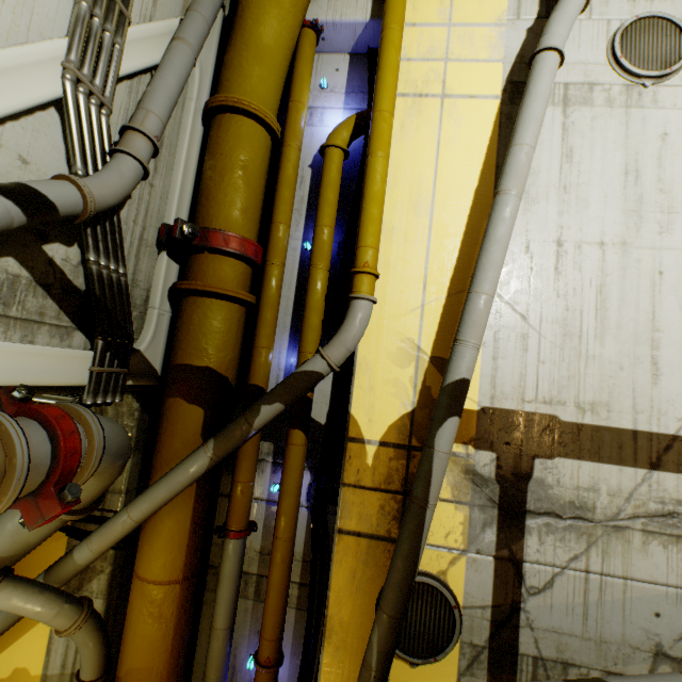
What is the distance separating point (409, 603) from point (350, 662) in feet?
2.79

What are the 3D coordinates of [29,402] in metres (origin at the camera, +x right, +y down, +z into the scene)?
(-2.14, 0.42, 2.34)

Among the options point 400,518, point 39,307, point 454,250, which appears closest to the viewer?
point 39,307

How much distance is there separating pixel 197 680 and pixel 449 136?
22.7ft

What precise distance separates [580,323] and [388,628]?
11.3 feet

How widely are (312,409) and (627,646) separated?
3753 mm

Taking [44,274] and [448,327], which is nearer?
[44,274]

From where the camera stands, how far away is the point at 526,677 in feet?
10.6

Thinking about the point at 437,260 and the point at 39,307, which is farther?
the point at 437,260

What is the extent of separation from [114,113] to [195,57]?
112 centimetres

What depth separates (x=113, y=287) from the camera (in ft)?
10.2

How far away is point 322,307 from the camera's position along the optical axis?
13.0 feet

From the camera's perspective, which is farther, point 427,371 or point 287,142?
point 287,142

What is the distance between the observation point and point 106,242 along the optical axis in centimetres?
293

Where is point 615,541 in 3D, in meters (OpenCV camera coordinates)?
(2.65, 1.94, 3.29)

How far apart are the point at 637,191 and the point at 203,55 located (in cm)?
519

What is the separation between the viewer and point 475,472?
349cm

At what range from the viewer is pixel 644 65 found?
3754mm

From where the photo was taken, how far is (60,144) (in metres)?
2.60

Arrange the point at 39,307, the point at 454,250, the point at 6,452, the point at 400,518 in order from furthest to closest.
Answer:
the point at 454,250 → the point at 400,518 → the point at 39,307 → the point at 6,452

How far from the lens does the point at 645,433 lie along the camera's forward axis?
3.37m

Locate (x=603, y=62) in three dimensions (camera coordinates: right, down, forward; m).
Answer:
(2.97, -3.16, 3.86)

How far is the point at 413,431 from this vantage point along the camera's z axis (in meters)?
3.60
